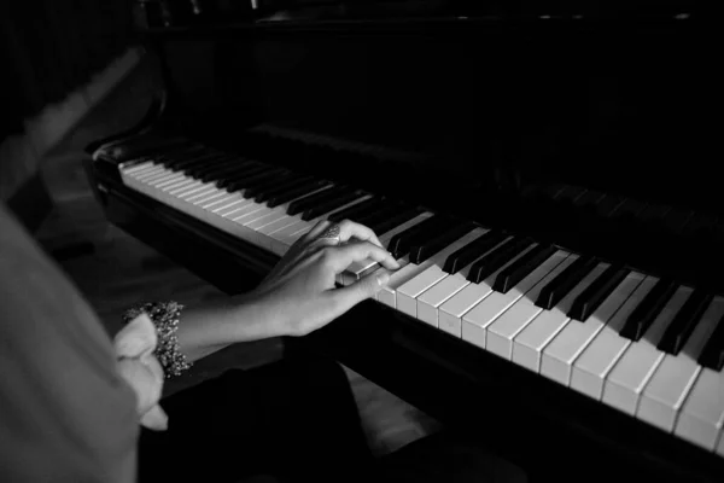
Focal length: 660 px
estimated 3D distance, the black piano key near (497,259) to the white piano key near (640,360):
0.19 m
the bracelet near (164,333) to pixel (542,205) dist:
0.44 m
the bracelet near (164,333) distance from lens:
0.72 m
the white piano key near (640,360) range from camera:
0.56 m
which farther pixel (684,21) vs pixel (290,275):
pixel (290,275)
closest to lens, pixel (708,277) or pixel (542,205):
pixel (708,277)
the black piano key near (497,259) observed depth:
0.70 m
